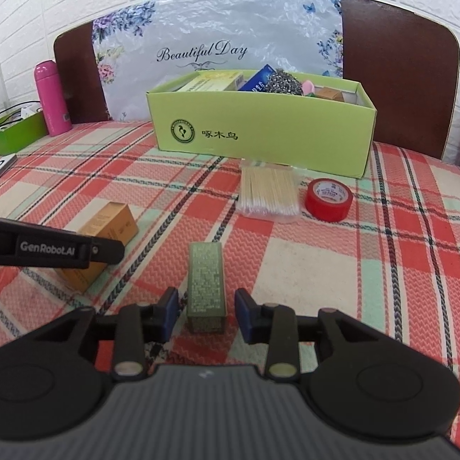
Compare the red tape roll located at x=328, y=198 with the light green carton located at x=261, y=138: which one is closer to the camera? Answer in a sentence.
For the red tape roll located at x=328, y=198 versus the light green carton located at x=261, y=138, closer to the camera is the red tape roll.
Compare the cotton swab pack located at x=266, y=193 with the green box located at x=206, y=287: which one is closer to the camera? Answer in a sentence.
For the cotton swab pack located at x=266, y=193 versus the green box located at x=206, y=287, closer to the camera is the green box.
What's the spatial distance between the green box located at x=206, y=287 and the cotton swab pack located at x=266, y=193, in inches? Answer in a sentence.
The direct distance between the green box located at x=206, y=287 and the cotton swab pack located at x=266, y=193 works out to 5.2 in.
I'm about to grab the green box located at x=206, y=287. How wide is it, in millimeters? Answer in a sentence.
For the green box located at x=206, y=287, the width is 22 mm.
